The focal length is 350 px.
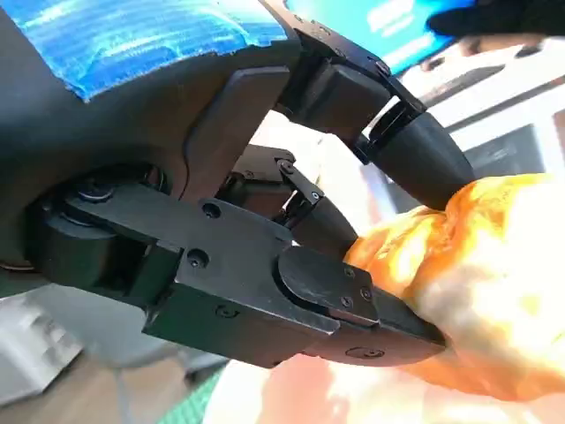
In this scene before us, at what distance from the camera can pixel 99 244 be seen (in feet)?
0.20

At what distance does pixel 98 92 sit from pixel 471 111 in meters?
1.01

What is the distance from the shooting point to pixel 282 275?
0.07 meters

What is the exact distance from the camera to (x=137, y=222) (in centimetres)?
6.1

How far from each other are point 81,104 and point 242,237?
1.47 inches

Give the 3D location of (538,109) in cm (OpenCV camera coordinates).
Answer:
(63.2, -25.8, 84.0)

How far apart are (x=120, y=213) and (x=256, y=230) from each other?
28 mm

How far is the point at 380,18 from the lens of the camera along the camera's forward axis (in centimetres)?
96.9

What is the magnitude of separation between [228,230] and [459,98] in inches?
39.13

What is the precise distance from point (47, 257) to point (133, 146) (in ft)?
0.08

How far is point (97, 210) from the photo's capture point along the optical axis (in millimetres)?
58

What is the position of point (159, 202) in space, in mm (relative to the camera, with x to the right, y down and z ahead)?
(-23, -2, 66)

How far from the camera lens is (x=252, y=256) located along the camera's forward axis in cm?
7.2

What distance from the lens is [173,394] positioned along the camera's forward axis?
147.5cm

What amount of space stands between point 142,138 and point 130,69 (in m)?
0.01

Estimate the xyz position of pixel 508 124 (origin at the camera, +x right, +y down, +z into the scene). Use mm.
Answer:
(568, -224, 858)

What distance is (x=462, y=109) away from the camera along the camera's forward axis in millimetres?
889

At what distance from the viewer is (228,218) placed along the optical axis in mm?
74
